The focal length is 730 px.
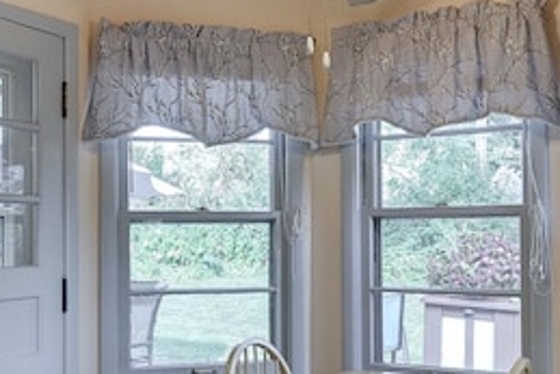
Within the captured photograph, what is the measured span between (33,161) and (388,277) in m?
1.55

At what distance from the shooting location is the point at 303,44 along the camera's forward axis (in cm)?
328

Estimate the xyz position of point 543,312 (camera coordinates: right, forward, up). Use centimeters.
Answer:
(102, 272, -49)

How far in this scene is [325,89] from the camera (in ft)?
10.8

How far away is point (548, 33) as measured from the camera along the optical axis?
2759mm

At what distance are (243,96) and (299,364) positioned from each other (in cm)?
120

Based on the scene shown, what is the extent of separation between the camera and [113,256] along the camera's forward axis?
306 centimetres

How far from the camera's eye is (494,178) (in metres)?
2.95

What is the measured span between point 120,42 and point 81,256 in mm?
889

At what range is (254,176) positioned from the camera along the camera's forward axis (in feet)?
10.9

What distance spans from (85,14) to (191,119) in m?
0.61

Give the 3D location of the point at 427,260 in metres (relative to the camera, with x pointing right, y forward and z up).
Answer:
(0.64, 3.10, -0.32)

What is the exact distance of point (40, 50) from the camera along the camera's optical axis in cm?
290

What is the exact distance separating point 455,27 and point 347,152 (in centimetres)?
71

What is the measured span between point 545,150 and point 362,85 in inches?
31.9

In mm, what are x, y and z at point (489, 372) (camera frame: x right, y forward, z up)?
(873, 2912, -773)

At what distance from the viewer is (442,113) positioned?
2881 mm

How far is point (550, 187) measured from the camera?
2749 millimetres
